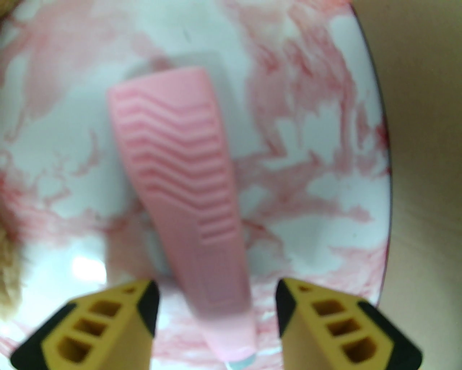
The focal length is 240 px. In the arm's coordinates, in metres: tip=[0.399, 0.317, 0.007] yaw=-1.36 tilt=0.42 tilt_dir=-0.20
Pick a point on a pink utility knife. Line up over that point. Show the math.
Pink utility knife: at (169, 129)
Spot straight below the gripper: (221, 292)
Offset right in the picture ~ -0.018 m
Offset up in the picture ~ 0.064 m
Picture right, in the arm's axes = (cos(yaw), sin(yaw)) = (cos(-1.36), sin(-1.36)) = (0.209, -0.978)
Picture up, in the arm's axes = (-sin(yaw), cos(yaw)) = (0.978, 0.209)
Move = offset right * picture right + offset up * picture up = -0.018 * (0.209, -0.978) + 0.064 * (0.978, 0.209) = (0.059, 0.031) m
Goal = tip + move = (0.399, 0.317) + (0.059, 0.031) = (0.458, 0.348) m
Length of the move = sqrt(0.059**2 + 0.031**2) = 0.067 m
Lined up to begin with (within 0.02 m)? 0.067 >= 0.02, so no
